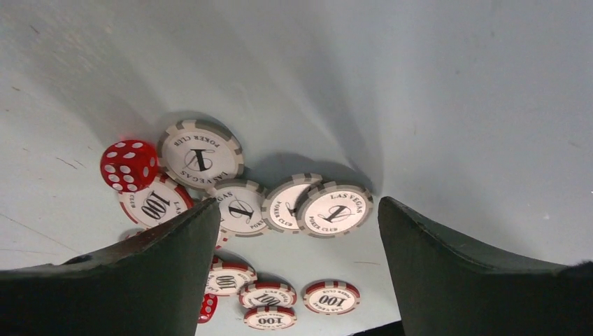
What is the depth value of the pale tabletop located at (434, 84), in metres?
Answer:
0.117 metres
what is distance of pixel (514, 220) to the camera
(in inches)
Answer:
6.3 inches
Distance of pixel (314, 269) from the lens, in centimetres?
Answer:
19.3 centimetres
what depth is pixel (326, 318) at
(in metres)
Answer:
0.233 metres
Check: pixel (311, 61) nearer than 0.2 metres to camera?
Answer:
yes
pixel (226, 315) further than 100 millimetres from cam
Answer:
yes
